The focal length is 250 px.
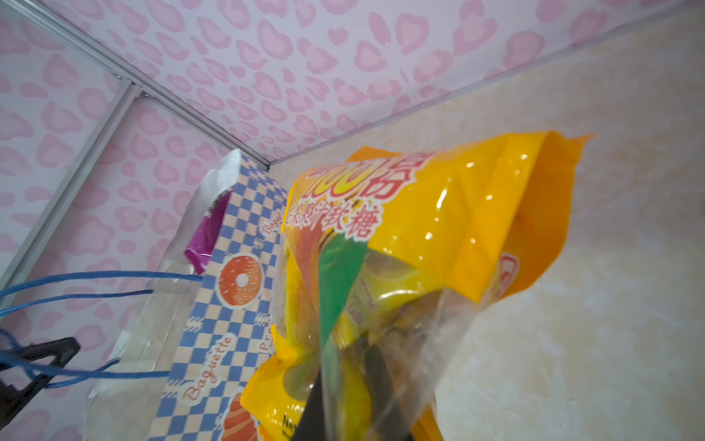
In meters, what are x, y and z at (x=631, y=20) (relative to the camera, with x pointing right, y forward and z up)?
(0.390, 0.342, 0.261)

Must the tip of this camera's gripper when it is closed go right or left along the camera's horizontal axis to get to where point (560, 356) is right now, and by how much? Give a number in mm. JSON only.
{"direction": "right", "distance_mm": 221}

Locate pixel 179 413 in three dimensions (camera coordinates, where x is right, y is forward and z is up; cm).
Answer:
(-14.2, 20.4, -14.9)

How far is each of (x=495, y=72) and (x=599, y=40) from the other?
0.438 feet

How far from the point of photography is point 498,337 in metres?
0.295

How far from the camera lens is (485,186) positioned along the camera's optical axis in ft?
0.208

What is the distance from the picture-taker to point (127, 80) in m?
0.617

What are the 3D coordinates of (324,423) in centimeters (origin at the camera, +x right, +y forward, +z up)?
(-0.6, 6.1, -4.7)

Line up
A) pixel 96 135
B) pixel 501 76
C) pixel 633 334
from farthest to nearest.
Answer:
1. pixel 96 135
2. pixel 501 76
3. pixel 633 334

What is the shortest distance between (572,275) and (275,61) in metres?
0.610

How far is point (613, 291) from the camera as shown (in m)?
0.251

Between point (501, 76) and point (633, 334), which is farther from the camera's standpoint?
point (501, 76)

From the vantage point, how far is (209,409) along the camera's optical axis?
0.711 feet

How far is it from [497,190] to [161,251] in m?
0.837

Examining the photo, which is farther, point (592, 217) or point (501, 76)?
point (501, 76)

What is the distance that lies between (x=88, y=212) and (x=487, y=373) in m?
0.848

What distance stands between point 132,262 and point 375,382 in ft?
2.639

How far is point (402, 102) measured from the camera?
1.794 feet

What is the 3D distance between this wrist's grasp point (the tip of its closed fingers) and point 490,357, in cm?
27.9

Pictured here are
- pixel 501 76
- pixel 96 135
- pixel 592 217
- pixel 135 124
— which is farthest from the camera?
pixel 135 124

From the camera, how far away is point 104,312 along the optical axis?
1.936ft

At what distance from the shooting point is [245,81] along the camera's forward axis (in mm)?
596

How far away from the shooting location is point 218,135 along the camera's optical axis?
785 millimetres

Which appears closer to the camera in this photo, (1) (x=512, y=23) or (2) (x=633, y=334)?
(2) (x=633, y=334)

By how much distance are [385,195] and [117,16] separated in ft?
2.512

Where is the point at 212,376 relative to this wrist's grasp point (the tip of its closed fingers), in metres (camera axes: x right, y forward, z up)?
(-0.124, 0.128, -0.080)

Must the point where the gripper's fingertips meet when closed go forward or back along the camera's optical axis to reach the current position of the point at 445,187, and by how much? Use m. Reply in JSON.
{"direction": "back", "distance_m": 0.027}
